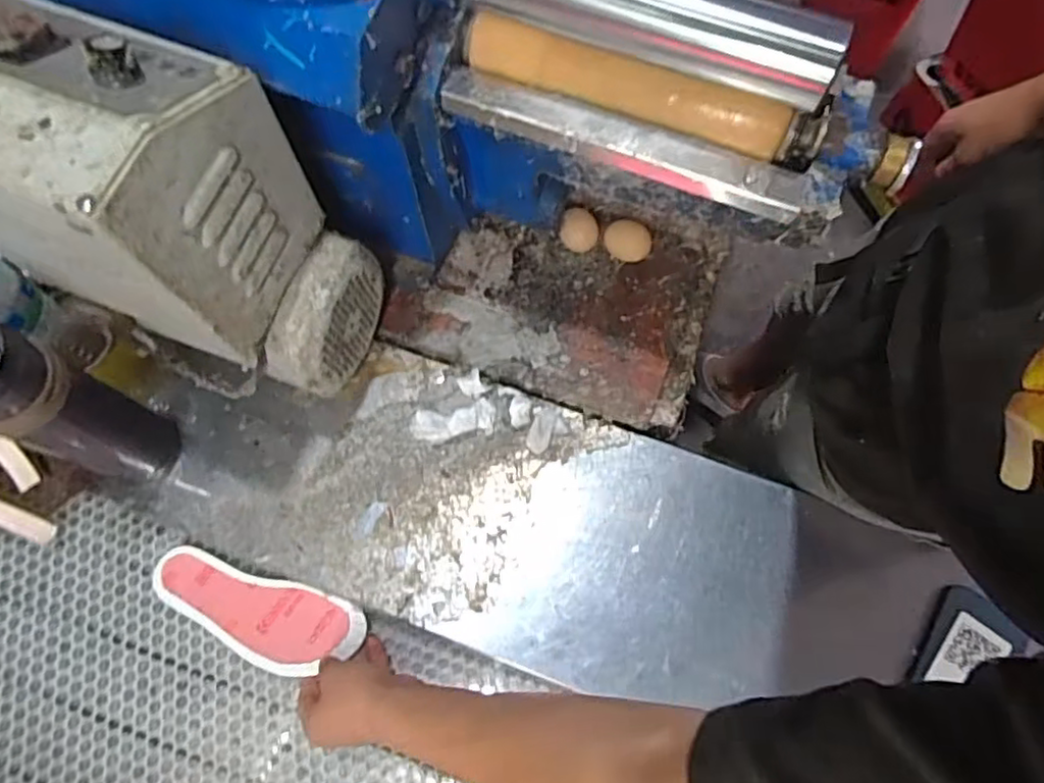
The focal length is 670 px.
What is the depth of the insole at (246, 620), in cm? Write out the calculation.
Endpoints: (152, 575), (360, 647)
True span: about 21.0 cm
Span in the image = sqrt((360 - 152)^2 + (647 - 575)^2) = 220 px
Depth = focal length * true span / span in the image = 670 * 21.0 / 220 = 64.0 cm
